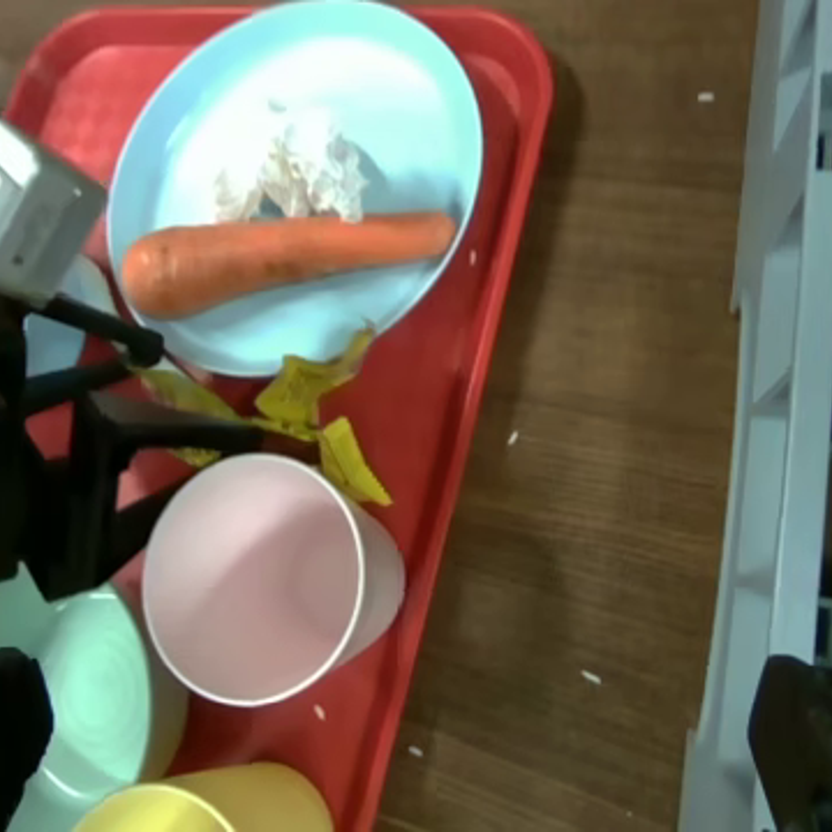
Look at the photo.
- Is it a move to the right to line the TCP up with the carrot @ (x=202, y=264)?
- no
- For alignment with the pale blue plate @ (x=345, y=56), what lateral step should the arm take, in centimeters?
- left 2.5 cm
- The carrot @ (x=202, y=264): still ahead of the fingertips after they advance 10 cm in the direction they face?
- yes
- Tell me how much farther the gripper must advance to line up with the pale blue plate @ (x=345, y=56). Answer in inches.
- roughly 12.7 in
